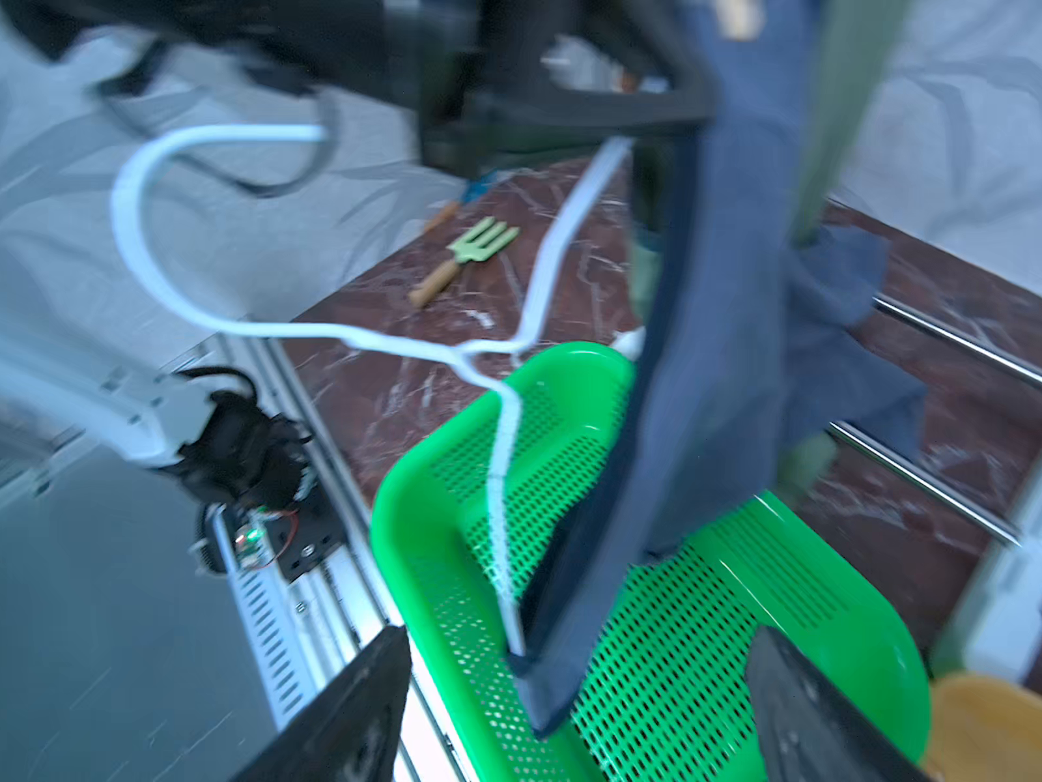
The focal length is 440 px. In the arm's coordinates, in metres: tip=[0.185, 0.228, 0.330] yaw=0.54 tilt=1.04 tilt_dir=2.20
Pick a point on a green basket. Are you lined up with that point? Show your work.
Green basket: pixel (662, 712)
Spot straight below the gripper: (639, 681)
Gap right in the image ≈ 0.016 m
Gap up in the image ≈ -0.020 m
Image right, in the arm's axes = (cos(yaw), sin(yaw)) = (cos(0.54), sin(0.54)) = (0.858, 0.514)
Image up, in the arm's axes = (-sin(yaw), cos(yaw)) = (-0.514, 0.858)
Move = gap right × image right + gap up × image up = 0.016 × (0.858, 0.514) + (-0.020) × (-0.514, 0.858) = (0.024, -0.009) m
New position = tip + move = (0.185, 0.228) + (0.024, -0.009) = (0.209, 0.219) m
Length of the move = √(0.024² + (-0.009)²) = 0.026 m
Lined up (within 0.02 m)? 0.026 ≥ 0.02, so no
